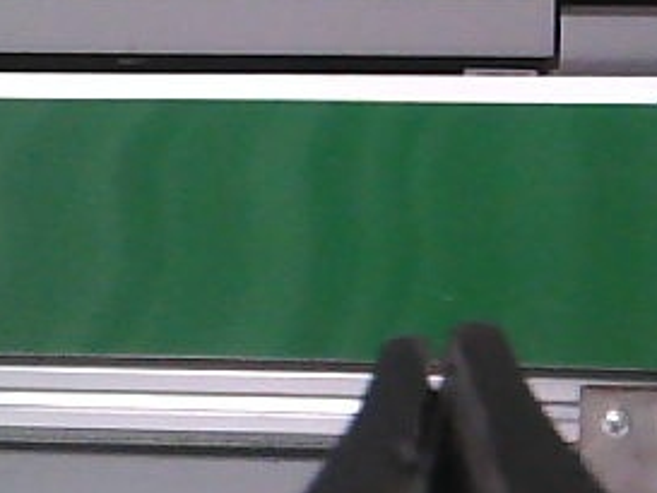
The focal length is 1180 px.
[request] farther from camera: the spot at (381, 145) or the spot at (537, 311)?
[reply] the spot at (381, 145)
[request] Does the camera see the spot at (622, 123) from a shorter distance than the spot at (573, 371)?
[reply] no
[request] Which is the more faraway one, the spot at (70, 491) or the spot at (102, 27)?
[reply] the spot at (102, 27)
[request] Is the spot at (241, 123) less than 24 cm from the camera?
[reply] no
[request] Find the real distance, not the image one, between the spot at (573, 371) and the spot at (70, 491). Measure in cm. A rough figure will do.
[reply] 16 cm
